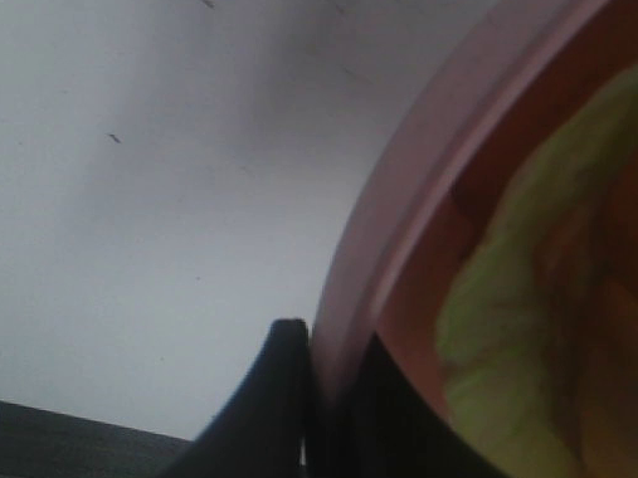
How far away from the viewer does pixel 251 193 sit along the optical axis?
23.1cm

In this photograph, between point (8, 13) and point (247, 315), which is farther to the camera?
point (247, 315)

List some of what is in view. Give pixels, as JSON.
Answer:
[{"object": "pink plate", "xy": [454, 112]}, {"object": "sandwich", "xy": [542, 337]}]

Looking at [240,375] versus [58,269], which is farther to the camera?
[240,375]

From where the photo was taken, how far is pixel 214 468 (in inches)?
2.82

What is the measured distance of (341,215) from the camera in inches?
9.74

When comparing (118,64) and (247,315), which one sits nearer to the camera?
(118,64)

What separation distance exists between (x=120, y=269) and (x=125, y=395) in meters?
0.056

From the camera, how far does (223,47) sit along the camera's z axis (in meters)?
0.205

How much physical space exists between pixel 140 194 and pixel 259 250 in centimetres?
5.0

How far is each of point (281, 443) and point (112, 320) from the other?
173mm

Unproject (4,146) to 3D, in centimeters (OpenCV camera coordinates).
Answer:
(-9.9, -2.9, 19.8)

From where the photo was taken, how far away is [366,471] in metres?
0.072

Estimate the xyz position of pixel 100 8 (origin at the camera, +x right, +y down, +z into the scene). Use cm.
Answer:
(-6.7, -7.0, 18.9)

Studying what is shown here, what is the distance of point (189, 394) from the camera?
0.857 ft

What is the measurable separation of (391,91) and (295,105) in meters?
0.038

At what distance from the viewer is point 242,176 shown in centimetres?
22.7

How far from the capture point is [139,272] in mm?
231
